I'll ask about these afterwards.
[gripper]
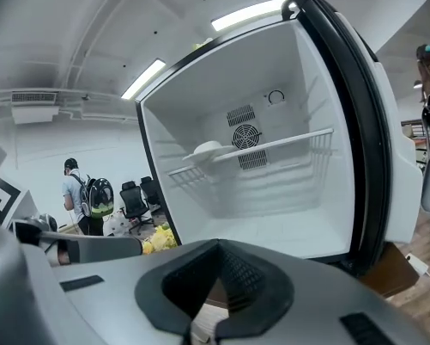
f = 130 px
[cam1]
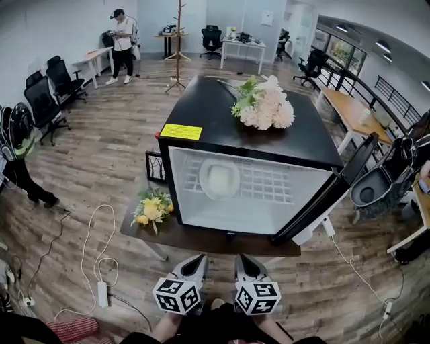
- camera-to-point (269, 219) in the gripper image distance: 34.5 cm
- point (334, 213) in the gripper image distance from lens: 19.7 cm
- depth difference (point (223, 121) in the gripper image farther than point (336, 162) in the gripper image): 25.3 cm
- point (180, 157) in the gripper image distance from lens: 37.8 cm
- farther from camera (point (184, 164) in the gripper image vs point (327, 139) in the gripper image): Point (184, 164) in the gripper image
